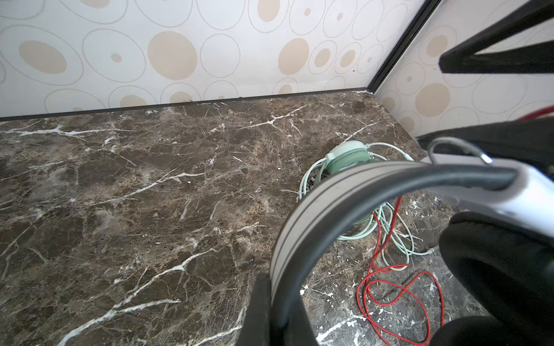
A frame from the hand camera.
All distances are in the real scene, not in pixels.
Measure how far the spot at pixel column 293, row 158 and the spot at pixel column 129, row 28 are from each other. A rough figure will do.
43 cm
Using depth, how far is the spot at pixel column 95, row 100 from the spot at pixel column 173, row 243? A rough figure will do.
38 cm
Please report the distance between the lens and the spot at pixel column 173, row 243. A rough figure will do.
34 cm
